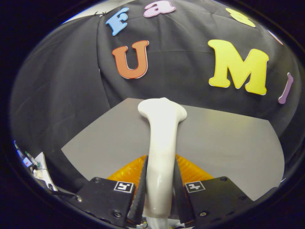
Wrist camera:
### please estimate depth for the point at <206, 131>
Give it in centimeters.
roughly 18.4 cm

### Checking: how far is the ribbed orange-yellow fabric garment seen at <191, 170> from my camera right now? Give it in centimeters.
roughly 9.1 cm

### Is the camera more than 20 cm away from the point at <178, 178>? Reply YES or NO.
NO

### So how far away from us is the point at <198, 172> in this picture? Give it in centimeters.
roughly 8.2 cm

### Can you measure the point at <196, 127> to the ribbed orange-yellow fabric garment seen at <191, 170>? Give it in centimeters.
roughly 12.3 cm

